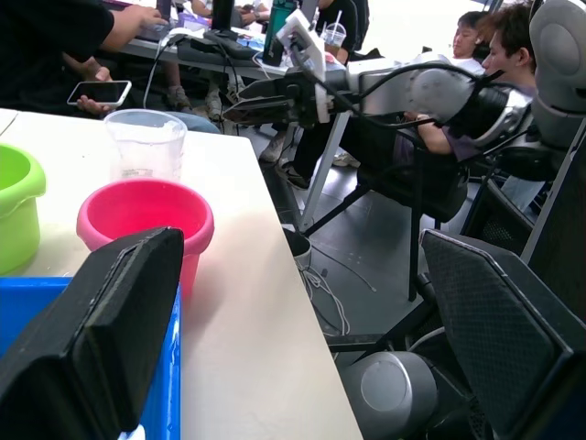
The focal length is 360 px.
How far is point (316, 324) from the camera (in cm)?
36.3
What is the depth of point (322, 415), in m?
0.288
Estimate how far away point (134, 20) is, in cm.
94.9
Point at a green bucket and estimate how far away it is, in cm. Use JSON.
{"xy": [23, 183], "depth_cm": 28.8}
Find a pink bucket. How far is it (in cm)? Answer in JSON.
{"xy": [129, 206], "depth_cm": 33.0}
